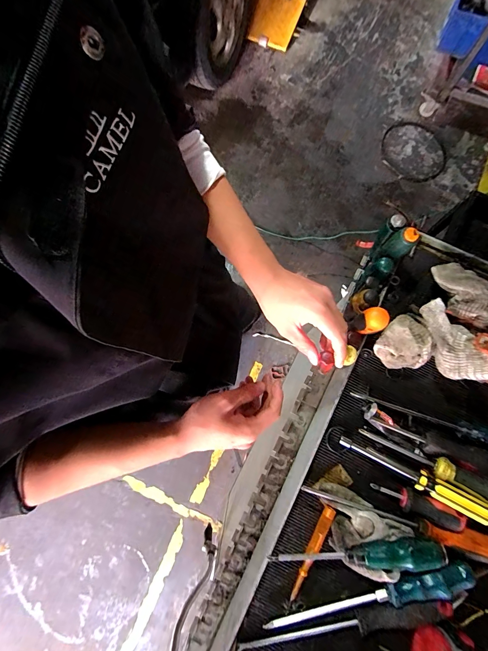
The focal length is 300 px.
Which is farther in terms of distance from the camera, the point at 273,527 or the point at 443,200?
the point at 443,200

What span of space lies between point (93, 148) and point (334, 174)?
171.5 cm

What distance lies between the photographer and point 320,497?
387 millimetres

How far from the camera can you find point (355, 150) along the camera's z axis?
1.667 metres

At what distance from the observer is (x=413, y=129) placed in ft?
5.475

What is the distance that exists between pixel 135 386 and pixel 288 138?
1.835m

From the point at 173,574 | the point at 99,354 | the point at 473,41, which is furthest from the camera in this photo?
the point at 473,41

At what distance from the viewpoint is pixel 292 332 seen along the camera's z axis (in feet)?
1.220

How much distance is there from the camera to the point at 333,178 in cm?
161.6

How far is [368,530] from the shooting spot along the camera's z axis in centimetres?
36.7

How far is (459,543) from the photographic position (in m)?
0.360

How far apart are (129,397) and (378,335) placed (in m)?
0.331

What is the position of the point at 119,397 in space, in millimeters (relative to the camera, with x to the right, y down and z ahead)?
(-115, 67, 279)

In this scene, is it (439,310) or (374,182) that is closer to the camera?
(439,310)

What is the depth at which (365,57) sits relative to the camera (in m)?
1.783

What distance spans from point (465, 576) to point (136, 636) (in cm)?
150.7

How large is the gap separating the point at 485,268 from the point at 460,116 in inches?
75.22

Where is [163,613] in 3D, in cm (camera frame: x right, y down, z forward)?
(-32.7, 116.3, 121.8)

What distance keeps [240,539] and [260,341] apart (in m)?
1.042

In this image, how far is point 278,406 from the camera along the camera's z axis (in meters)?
0.378

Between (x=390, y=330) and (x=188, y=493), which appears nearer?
(x=390, y=330)

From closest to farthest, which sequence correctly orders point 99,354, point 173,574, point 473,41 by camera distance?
point 99,354 → point 173,574 → point 473,41

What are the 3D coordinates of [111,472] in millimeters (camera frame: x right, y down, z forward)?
(-152, 168, 345)
